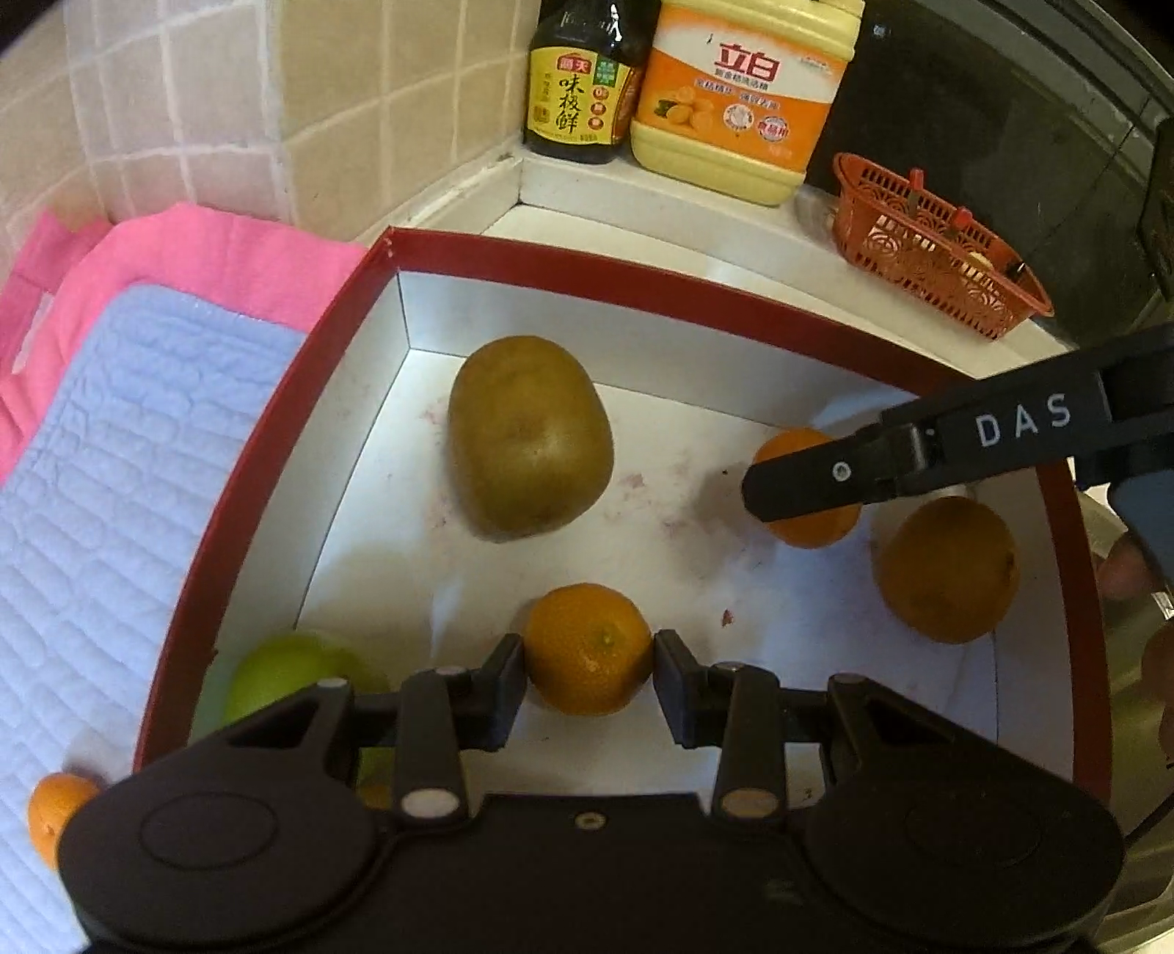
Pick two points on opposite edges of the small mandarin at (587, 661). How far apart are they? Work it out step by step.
Physical span ≈ 3.5 cm
Edges: (587, 583), (587, 716)
Span in pixels = 716 - 583 = 133 px
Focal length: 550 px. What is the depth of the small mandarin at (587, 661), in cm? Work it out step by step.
Depth = focal length · physical span / span in pixels = 550 · 3.5 / 133 = 14.5 cm
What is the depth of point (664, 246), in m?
0.393
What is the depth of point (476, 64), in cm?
26.1
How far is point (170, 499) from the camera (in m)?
0.183
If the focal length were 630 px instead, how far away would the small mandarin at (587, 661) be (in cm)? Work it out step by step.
Depth = focal length · physical span / span in pixels = 630 · 3.5 / 133 = 16.6 cm
